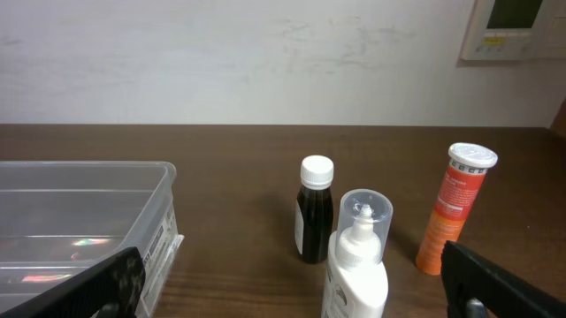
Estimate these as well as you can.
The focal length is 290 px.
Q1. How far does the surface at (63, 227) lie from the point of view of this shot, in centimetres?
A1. 32.3 cm.

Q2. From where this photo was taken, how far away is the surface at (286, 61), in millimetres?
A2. 564 mm.

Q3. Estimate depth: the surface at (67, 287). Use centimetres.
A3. 6.4 cm.

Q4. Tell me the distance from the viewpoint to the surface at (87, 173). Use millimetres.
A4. 291 mm.

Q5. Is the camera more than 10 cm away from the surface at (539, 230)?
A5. Yep.

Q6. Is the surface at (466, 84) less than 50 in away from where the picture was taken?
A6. Yep.

